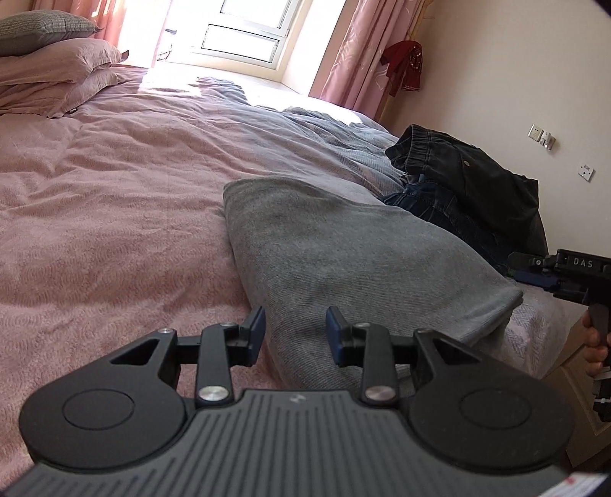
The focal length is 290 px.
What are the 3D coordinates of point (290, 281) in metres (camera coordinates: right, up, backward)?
(-0.004, -0.027, -0.203)

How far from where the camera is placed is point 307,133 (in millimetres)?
811

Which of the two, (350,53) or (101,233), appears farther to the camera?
(350,53)

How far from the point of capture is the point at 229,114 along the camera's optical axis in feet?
2.372

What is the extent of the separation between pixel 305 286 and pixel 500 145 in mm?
1834

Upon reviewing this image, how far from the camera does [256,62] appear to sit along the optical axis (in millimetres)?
2277

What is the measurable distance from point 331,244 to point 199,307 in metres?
0.123

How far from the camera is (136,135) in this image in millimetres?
446

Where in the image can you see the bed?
(96, 214)

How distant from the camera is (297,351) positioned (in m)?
0.166

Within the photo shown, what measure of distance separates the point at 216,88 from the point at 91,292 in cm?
98.9

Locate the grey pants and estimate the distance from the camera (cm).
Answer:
[344, 249], 24.2 cm

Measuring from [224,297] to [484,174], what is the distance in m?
0.577

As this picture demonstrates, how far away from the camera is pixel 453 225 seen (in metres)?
0.482

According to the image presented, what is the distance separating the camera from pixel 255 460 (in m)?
0.041

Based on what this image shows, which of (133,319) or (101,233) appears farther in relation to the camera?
(101,233)

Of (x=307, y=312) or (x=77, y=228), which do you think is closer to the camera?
(x=307, y=312)

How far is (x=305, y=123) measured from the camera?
2.885 feet

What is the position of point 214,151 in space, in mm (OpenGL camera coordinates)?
(-154, 172, -499)
